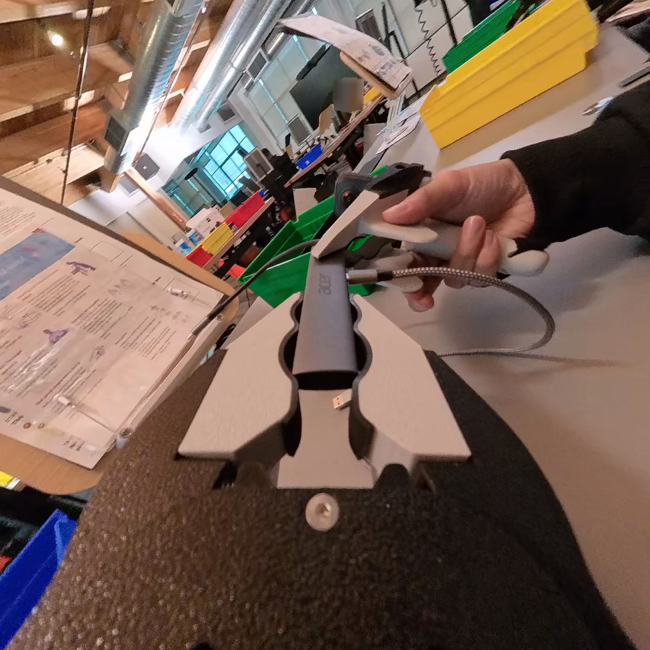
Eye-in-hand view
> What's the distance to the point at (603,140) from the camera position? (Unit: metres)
I'd say 0.185 metres.
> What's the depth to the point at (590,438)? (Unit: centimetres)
15.6 centimetres from the camera.
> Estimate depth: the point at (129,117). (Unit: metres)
The point at (129,117) sits about 4.155 metres away.
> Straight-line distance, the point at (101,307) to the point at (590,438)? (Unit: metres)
approx 0.531 metres
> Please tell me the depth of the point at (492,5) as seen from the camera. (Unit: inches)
The depth is 88.1 inches.
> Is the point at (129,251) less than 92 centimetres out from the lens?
yes
